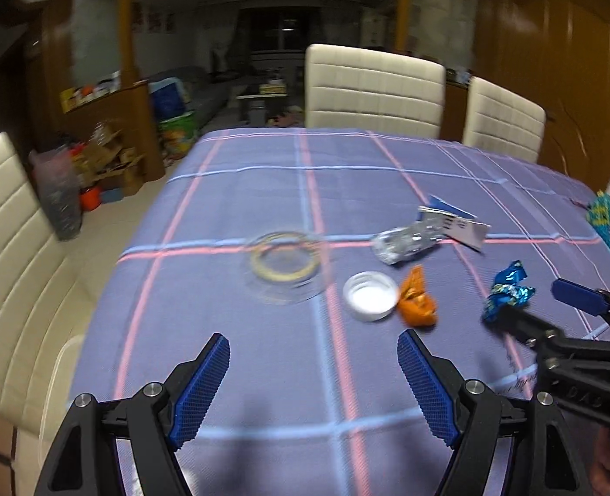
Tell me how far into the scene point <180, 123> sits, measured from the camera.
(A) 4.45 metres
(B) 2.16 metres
B
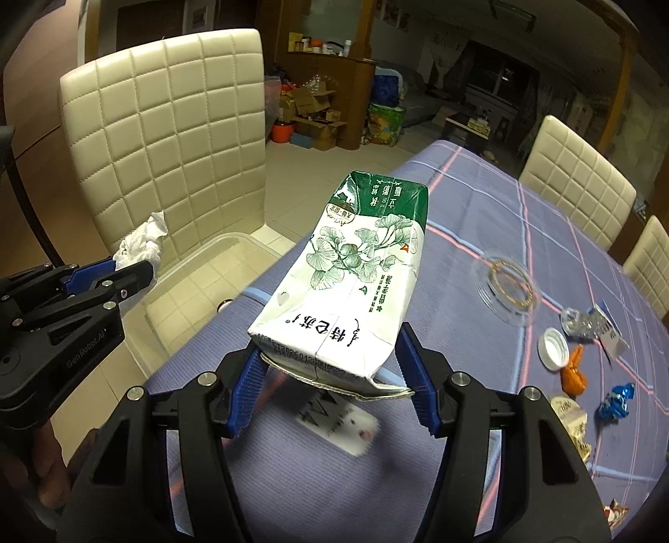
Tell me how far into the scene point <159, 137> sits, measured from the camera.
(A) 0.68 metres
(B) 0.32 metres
B
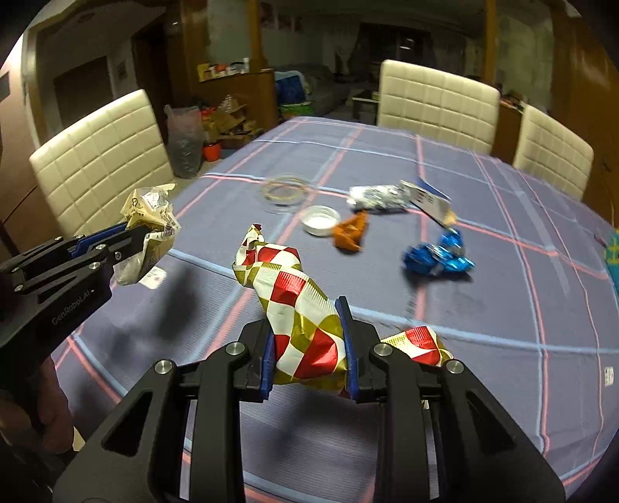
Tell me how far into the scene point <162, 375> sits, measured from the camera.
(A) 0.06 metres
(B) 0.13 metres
A
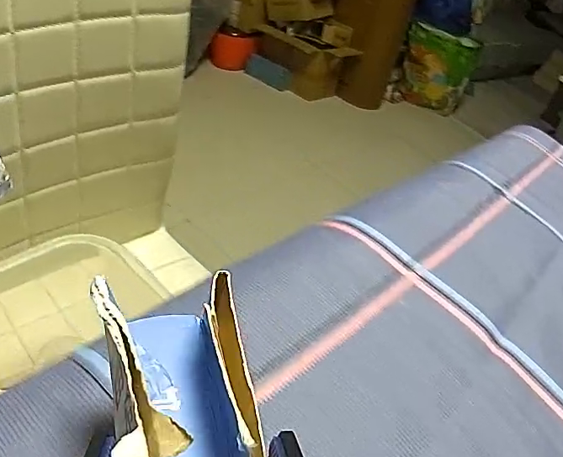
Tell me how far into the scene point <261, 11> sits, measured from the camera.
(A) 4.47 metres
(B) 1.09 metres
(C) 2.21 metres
C
